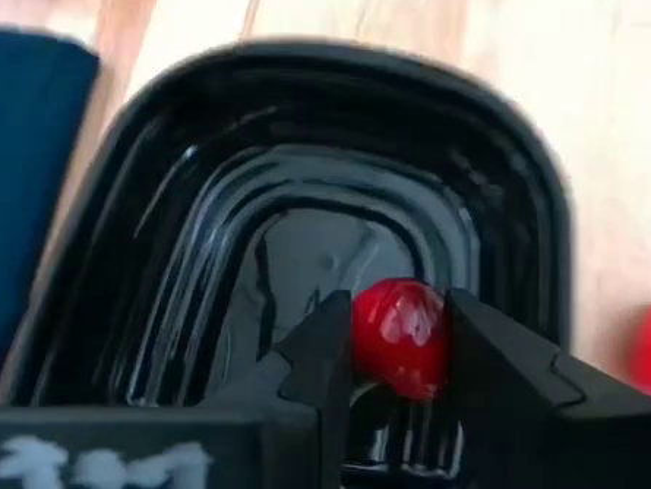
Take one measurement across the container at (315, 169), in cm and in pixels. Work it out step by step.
True size: about 15.5 cm
Edges: (56, 250), (555, 170)
Apparent size = sqrt((555 - 56)^2 + (250 - 170)^2) = 505 px
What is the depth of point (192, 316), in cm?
18.2
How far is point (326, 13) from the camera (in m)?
0.212
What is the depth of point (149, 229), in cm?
17.6
